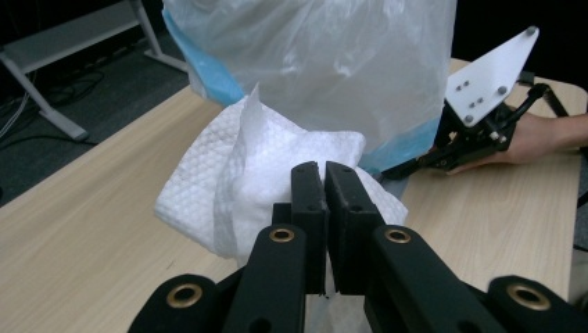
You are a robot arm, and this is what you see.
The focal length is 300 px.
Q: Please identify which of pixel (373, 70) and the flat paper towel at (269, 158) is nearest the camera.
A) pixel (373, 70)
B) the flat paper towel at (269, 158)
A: B
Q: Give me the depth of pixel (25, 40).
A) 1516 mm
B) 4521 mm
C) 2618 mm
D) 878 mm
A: A
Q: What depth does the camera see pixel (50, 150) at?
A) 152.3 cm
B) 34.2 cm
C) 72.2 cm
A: A
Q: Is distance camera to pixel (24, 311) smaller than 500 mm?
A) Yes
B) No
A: A
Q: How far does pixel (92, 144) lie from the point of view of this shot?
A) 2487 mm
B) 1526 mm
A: B
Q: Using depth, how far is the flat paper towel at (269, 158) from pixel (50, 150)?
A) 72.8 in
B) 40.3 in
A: A
